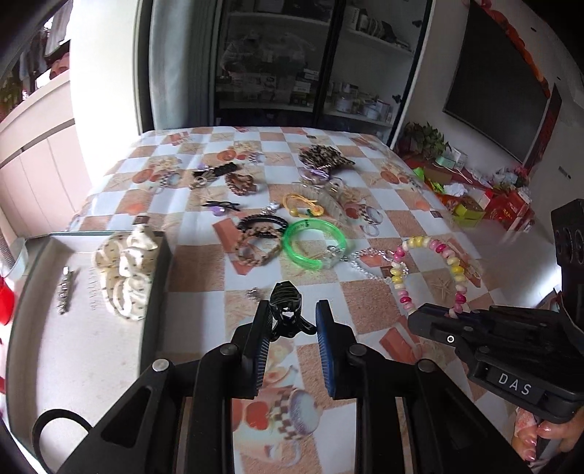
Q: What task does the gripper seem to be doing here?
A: Sorting hair accessories and jewellery
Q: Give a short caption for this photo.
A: Gripper over a table of accessories
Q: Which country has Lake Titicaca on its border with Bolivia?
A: Peru
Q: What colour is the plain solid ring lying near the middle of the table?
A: The ring is bright green.
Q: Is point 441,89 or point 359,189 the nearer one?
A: point 359,189
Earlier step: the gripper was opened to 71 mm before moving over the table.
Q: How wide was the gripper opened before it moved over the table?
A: It was opened to 71 mm.
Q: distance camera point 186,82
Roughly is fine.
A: 45 centimetres
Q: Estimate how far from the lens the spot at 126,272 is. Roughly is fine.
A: 17 centimetres
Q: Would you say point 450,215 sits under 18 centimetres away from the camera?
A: no
